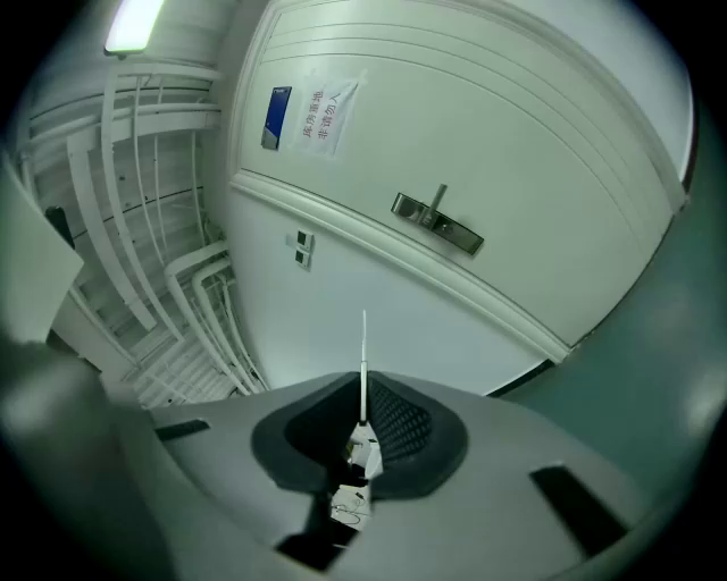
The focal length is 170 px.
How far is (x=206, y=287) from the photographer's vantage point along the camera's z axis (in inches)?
43.13

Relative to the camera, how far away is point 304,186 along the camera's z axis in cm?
63.7

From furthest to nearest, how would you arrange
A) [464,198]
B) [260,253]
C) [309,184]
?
[260,253] → [309,184] → [464,198]

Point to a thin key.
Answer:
(364, 358)

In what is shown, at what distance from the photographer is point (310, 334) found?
1168 mm

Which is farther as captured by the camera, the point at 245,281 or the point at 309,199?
the point at 245,281

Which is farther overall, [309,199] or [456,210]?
[309,199]

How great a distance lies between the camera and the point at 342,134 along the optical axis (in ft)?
1.574

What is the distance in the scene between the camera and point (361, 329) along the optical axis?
93.8 centimetres

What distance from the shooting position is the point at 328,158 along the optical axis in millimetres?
542

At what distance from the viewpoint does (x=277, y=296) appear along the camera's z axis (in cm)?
110.7

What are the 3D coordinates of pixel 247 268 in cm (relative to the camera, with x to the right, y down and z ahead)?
(-85.7, -14.6, 109.7)

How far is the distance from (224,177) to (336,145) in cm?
81.5

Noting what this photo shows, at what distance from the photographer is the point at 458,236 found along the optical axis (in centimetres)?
52.8

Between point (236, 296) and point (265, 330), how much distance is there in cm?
42.2

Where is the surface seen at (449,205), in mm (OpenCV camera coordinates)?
(272, -269, 495)

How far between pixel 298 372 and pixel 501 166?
7.034 feet

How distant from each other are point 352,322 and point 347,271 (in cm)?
31.0
